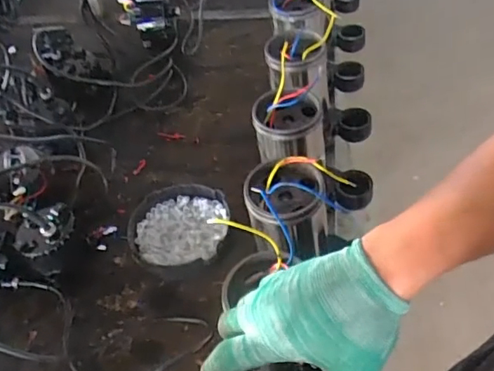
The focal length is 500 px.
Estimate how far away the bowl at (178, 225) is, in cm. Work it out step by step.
Edge pixels: (128, 227), (227, 228)
Actual size ≈ 14.7 cm
Size in pixels = √((227 - 128)² + (228 - 227)²) = 99 px
Distance from the camera = focal length · actual size / size in pixels = 500 · 14.7 / 99 = 74.2 cm
